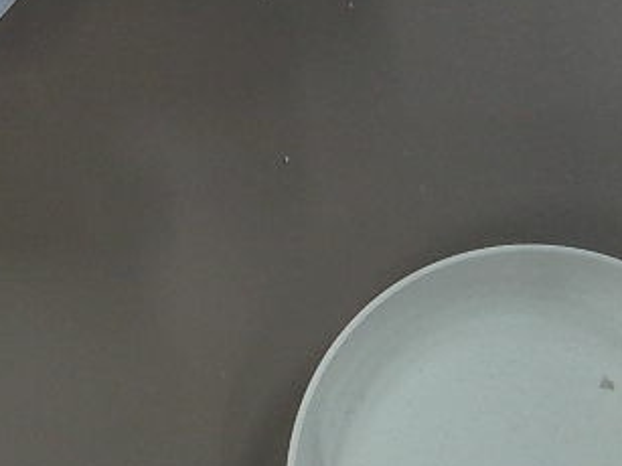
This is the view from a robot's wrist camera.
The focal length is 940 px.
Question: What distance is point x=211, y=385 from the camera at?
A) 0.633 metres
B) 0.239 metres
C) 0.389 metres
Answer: C) 0.389 metres

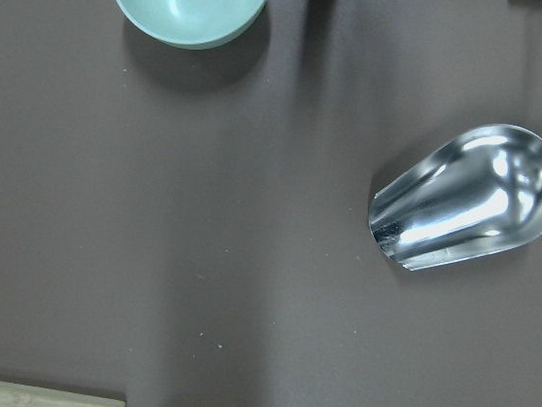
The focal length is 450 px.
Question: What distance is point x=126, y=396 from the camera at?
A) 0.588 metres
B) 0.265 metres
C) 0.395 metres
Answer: C) 0.395 metres

